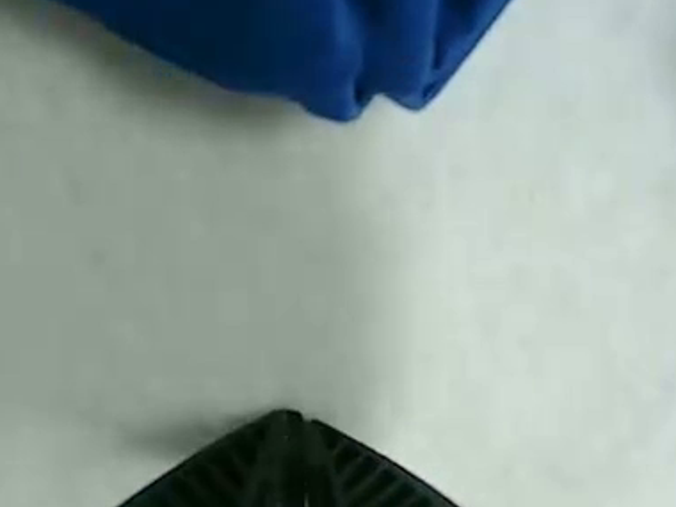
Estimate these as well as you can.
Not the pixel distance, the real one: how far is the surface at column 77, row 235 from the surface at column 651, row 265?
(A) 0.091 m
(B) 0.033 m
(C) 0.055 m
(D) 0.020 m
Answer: A
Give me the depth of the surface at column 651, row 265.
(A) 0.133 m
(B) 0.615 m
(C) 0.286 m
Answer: A
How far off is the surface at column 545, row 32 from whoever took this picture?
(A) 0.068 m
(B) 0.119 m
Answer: B
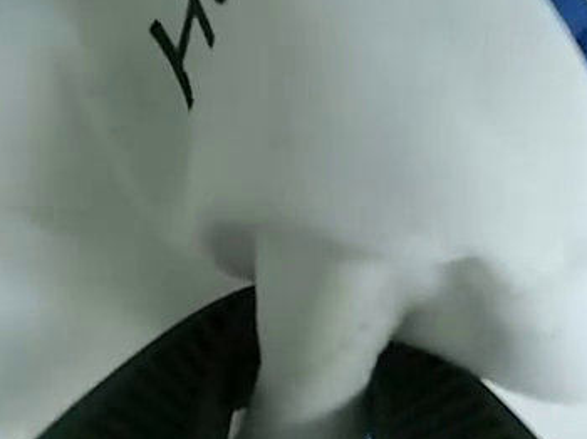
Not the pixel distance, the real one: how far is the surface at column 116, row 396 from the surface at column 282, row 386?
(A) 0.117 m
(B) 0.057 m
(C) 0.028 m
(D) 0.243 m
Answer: C
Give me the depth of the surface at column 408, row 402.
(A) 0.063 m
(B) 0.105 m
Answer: B
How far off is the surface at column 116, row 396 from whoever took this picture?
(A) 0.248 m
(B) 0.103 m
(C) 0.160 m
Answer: B
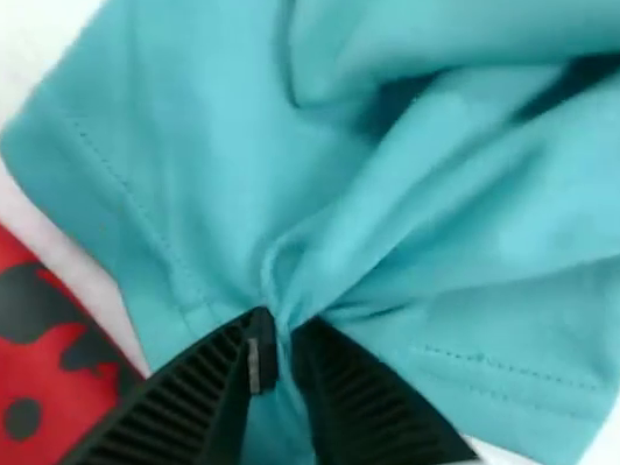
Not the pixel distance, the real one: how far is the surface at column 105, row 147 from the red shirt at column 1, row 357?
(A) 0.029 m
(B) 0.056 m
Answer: B
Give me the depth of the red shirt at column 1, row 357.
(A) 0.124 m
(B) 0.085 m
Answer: A
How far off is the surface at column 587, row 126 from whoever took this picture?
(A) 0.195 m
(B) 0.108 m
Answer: B
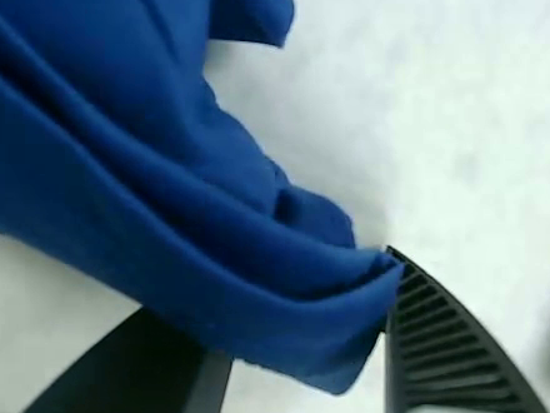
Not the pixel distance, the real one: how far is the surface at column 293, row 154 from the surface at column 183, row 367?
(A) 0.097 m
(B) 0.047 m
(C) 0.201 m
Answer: B
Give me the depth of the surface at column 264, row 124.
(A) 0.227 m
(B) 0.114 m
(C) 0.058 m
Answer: B
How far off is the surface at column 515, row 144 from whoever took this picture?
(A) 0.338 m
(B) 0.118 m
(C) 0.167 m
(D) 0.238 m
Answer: B
